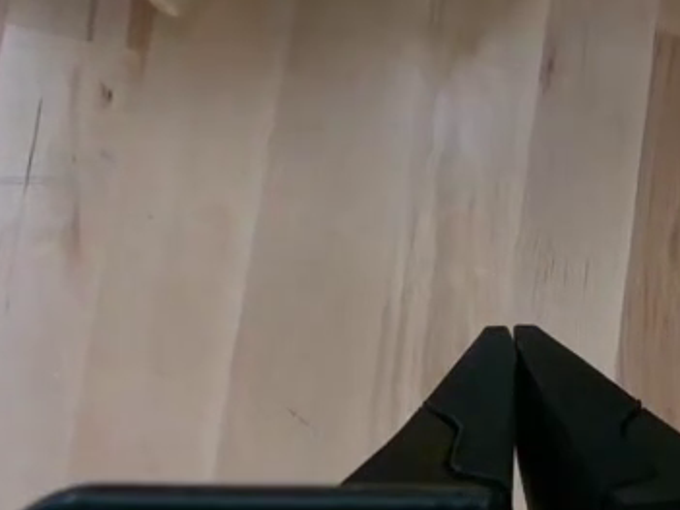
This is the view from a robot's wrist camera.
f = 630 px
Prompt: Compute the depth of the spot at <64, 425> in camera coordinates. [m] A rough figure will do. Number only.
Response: 0.21

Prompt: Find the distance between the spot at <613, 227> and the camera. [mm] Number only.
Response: 219

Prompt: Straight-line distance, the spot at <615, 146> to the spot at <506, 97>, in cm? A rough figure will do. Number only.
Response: 5

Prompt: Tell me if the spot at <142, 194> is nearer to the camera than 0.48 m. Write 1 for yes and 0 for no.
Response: 1

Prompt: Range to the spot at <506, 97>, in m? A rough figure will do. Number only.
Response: 0.22

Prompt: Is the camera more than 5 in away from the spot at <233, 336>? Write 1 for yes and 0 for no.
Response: 1

